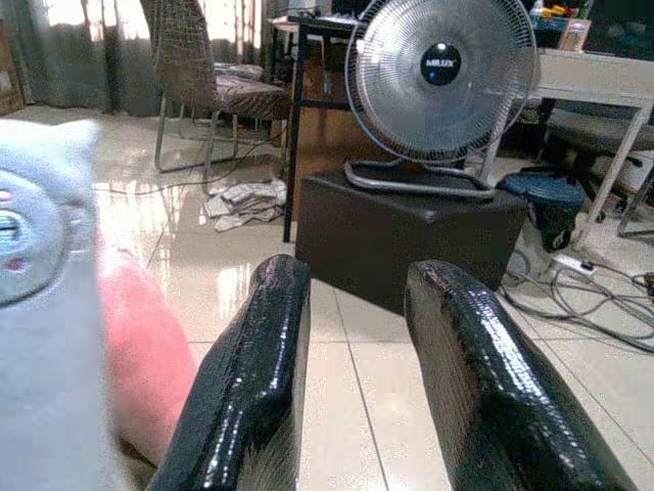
**Checking: how far is the standing fan near column 439, row 76 from my camera right now?**
It's roughly 0.979m from the lens.

**How much is the distance from the surface at column 558, row 337 to the standing fan near column 439, row 76?**
That's roughly 0.742m.

**Find the depth of the surface at column 402, row 37.**
I'd say 1.008m.

